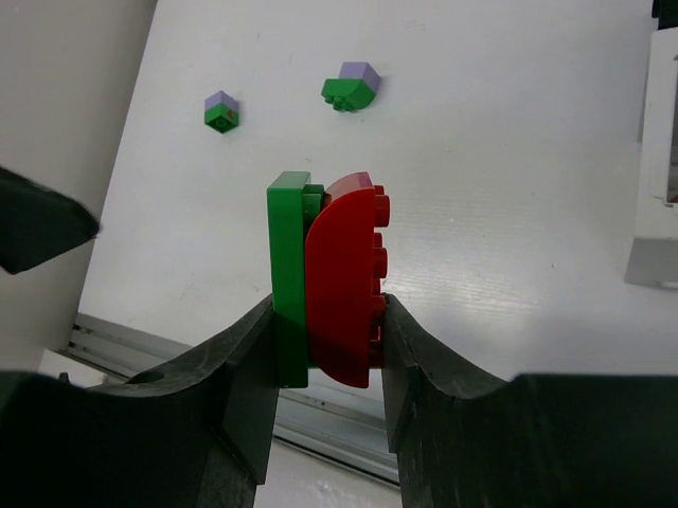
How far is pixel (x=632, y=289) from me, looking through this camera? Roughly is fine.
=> 29cm.
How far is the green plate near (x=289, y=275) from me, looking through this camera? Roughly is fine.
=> 12cm.
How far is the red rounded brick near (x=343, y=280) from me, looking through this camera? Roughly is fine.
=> 12cm.
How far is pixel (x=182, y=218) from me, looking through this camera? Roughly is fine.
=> 58cm.
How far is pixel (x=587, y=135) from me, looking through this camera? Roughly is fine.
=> 33cm.
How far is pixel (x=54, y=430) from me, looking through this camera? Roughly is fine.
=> 4cm.
